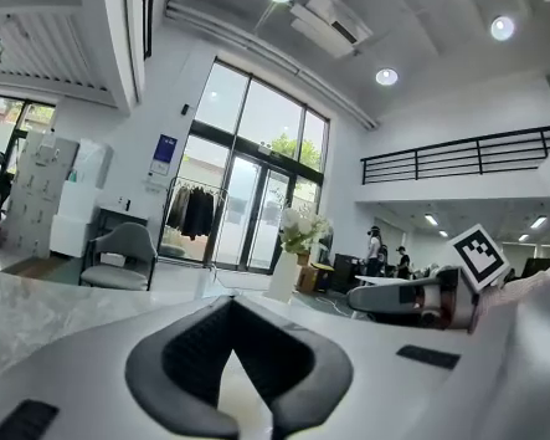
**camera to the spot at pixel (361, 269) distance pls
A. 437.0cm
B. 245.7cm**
A.

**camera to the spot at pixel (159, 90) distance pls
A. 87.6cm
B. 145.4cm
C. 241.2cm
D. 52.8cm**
C.

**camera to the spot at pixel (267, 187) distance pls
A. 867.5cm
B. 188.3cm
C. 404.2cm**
C.

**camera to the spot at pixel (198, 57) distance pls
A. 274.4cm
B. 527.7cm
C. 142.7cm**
A.

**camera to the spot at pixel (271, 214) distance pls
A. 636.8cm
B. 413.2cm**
B.

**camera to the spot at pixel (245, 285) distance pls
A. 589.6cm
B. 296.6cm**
B.

